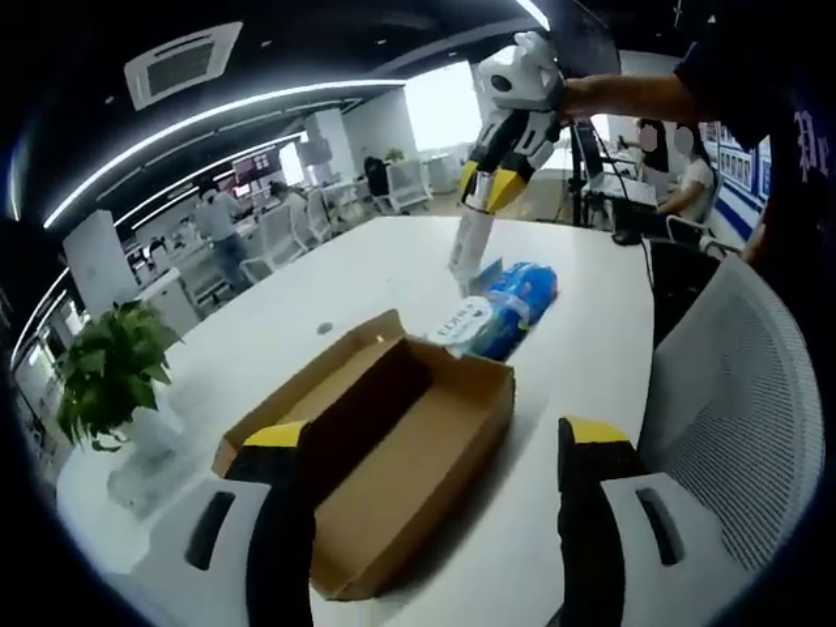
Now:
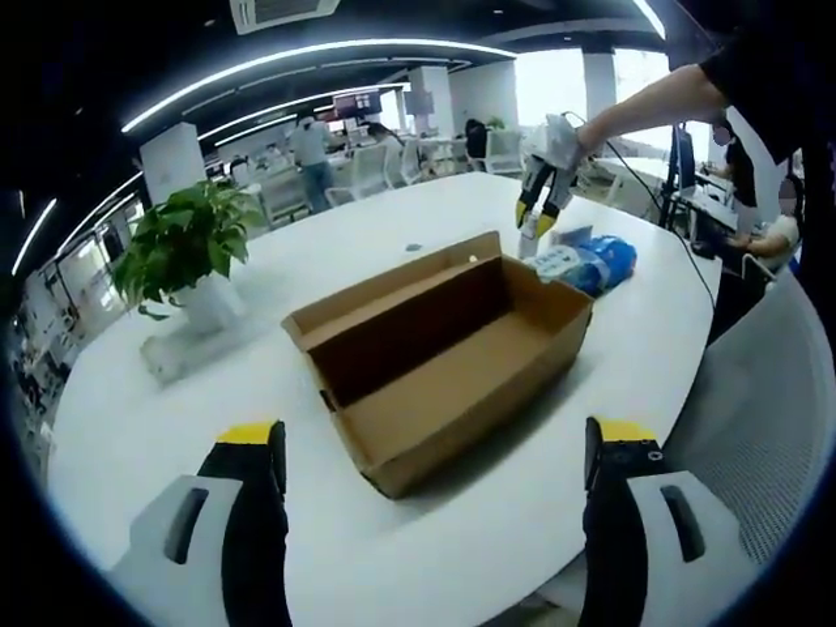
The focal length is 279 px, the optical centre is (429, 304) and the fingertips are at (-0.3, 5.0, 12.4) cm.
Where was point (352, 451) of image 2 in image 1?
[320, 579]
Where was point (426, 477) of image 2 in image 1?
[393, 576]
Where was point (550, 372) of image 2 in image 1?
[488, 444]
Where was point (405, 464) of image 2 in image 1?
[377, 567]
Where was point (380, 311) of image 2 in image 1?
[307, 421]
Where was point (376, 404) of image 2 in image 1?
[332, 515]
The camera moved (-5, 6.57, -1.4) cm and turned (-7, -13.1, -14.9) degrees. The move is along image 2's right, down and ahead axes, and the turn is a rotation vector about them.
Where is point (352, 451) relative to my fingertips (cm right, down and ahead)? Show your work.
In image 1: (320, 579)
Lens distortion: too large to triangulate
Estimated depth ≈ 18.3 cm
Right of the camera ≈ -5.8 cm
Down from the camera ≈ 11.1 cm
Offset = (right, down, depth) - fingertips = (-5.8, 11.1, 18.3) - (-0.3, 5.0, 12.4) = (-5.5, 6.1, 5.9) cm
Would closing now pinch that exact spot? no
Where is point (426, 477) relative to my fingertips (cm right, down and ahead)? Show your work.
In image 1: (393, 576)
Lens distortion: too large to triangulate
Estimated depth ≈ 22.6 cm
Right of the camera ≈ -0.3 cm
Down from the camera ≈ 16.3 cm
Offset = (right, down, depth) - fingertips = (-0.3, 16.3, 22.6) - (-0.3, 5.0, 12.4) = (0.0, 11.3, 10.2) cm
Would closing now pinch that exact spot? no
